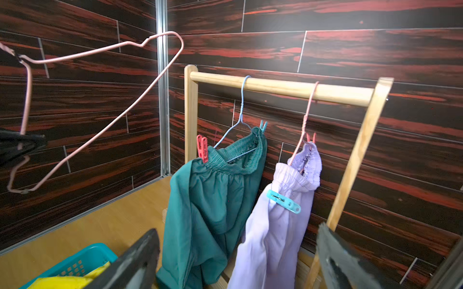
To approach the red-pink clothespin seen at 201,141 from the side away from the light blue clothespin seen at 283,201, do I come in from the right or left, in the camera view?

Left.

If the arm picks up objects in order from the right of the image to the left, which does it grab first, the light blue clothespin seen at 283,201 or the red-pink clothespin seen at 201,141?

The light blue clothespin.

